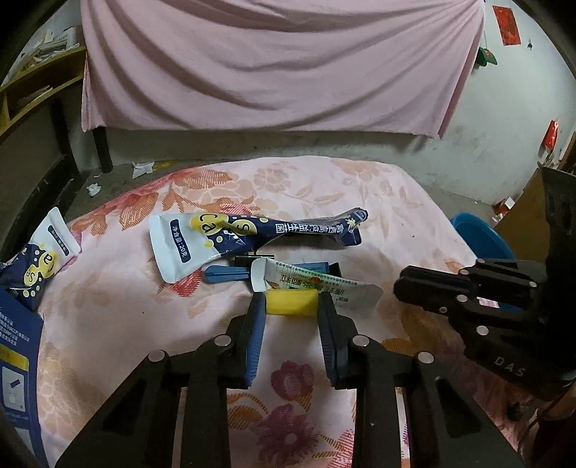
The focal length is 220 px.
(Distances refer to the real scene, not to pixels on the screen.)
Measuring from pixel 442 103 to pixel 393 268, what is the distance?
116.1 cm

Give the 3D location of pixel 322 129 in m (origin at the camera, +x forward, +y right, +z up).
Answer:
(0.866, 0.145, 0.497)

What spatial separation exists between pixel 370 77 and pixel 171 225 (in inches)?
38.61

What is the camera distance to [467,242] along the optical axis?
1.201 ft

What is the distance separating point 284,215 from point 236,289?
72mm

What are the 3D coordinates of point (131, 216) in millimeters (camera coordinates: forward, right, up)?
(132, -117, 20)

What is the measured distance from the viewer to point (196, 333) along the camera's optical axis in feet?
0.317

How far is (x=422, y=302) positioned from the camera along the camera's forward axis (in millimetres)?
112

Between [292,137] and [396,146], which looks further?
[396,146]

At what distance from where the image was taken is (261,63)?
613 mm

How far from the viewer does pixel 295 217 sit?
0.171m

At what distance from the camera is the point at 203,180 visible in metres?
0.167

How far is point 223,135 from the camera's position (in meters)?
0.897

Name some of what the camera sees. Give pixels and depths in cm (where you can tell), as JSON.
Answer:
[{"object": "long dark-blue wrapper", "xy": [252, 234], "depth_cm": 12.1}, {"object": "small yellow cap", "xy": [290, 303], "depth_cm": 11.4}, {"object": "blue carton", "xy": [18, 363]}, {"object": "blue razor", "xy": [230, 273], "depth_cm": 12.0}, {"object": "white-green sachet", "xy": [316, 282], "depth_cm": 12.3}, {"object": "floral bedspread", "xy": [118, 309], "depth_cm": 9.0}]

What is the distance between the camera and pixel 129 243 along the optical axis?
12.0 centimetres

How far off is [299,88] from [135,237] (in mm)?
854

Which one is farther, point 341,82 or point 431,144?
point 431,144

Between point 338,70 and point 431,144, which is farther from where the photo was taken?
point 431,144
